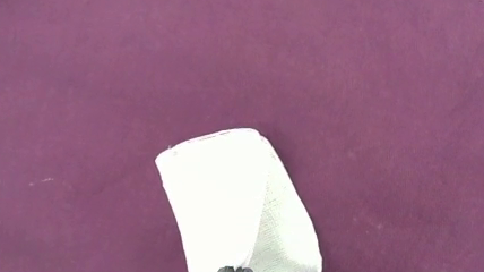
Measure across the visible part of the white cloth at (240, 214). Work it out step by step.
Real size ~ 5.2 cm
Edges: (180, 232), (299, 198)
Size in pixels = sqrt((299 - 180)**2 + (232 - 198)**2) = 124 px
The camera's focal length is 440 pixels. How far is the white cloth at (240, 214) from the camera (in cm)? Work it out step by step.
Distance from the camera = focal length * real size / size in pixels = 440 * 5.2 / 124 = 18.5 cm
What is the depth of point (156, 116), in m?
0.194
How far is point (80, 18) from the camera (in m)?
0.201
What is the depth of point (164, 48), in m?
0.192
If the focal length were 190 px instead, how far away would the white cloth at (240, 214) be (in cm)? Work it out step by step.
Distance from the camera = focal length * real size / size in pixels = 190 * 5.2 / 124 = 8.0 cm
